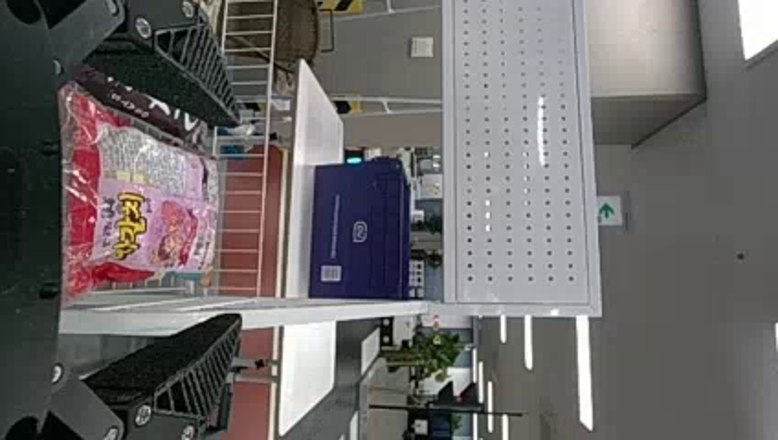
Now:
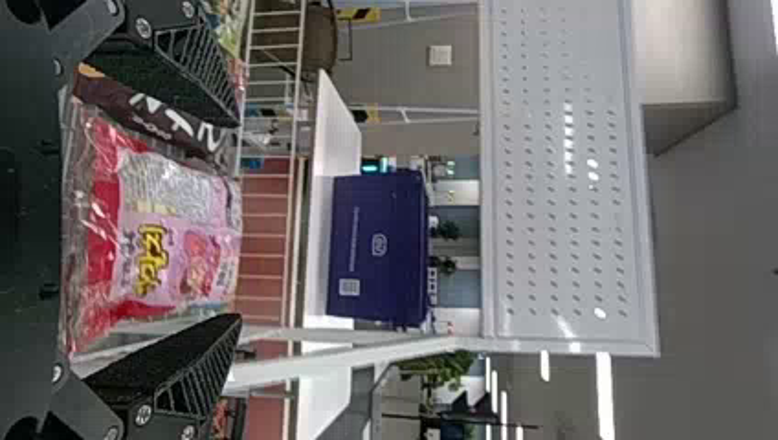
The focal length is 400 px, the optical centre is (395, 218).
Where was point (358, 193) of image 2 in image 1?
[339, 181]
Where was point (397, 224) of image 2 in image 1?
[377, 212]
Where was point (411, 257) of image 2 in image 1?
[391, 243]
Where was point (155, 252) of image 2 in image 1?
[133, 217]
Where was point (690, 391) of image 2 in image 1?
[663, 373]
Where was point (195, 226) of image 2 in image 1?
[172, 197]
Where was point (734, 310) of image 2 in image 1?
[703, 294]
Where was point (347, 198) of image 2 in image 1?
[328, 186]
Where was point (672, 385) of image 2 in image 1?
[646, 368]
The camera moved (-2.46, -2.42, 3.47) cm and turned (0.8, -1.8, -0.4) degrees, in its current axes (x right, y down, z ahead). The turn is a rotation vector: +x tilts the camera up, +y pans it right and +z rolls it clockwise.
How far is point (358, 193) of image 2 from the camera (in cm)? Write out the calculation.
Same point in image 1: (339, 181)
Lens distortion: small
With the camera's turn undone = (339, 181) rotated by (-0.8, 1.8, 0.4) degrees = (352, 186)
Parallax in y = 186 - 193 = -7 px, too small to triangulate
Depth by eye ≈ 142.7 cm
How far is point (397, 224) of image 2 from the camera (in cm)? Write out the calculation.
Same point in image 1: (377, 212)
Lens distortion: small
With the camera's turn undone = (377, 212) rotated by (-0.8, 1.8, 0.4) degrees = (390, 218)
Parallax in x = 390 - 397 = -7 px, too small to triangulate
Depth by eye ≈ 137.2 cm
